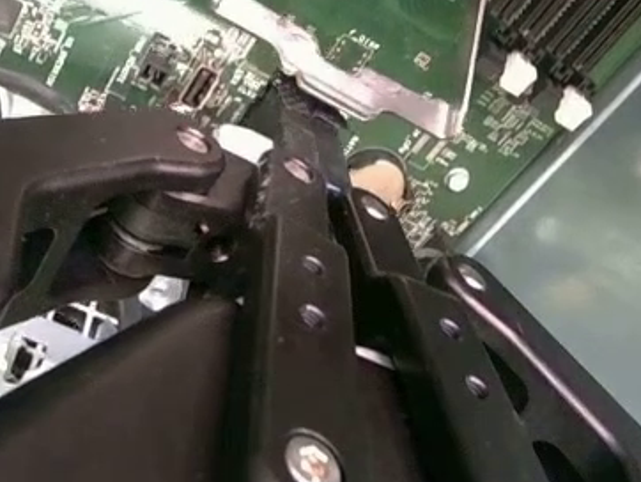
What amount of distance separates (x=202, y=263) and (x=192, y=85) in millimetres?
93

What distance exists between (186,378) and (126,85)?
0.146 metres

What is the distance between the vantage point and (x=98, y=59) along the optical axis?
194mm

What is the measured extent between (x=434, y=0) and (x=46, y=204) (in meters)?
0.140

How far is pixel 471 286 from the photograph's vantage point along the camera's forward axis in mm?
121

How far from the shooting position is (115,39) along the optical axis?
0.627ft

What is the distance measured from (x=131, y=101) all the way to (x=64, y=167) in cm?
12.2

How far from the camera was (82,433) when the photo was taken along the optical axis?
6.2cm

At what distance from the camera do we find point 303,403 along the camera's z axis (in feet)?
0.234

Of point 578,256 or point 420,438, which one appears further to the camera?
point 578,256

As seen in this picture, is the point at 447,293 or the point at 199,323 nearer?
the point at 199,323

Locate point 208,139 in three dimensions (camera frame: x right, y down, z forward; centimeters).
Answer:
(-2.0, -1.8, 12.0)

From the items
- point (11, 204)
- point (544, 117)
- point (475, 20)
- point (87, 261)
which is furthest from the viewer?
point (544, 117)

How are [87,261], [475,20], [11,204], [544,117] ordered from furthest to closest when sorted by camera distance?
[544,117], [475,20], [87,261], [11,204]

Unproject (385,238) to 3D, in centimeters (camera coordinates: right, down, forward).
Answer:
(1.1, -0.1, 13.1)

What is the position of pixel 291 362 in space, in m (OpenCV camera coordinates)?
(-0.003, 0.013, 0.075)

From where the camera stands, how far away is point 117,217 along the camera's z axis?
11.0 centimetres

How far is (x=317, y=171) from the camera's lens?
0.135 metres

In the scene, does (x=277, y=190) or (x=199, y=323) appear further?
(x=277, y=190)

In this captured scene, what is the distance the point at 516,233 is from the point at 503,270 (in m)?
0.012

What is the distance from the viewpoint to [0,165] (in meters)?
0.081

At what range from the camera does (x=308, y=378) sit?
75 millimetres

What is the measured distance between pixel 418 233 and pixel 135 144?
151mm
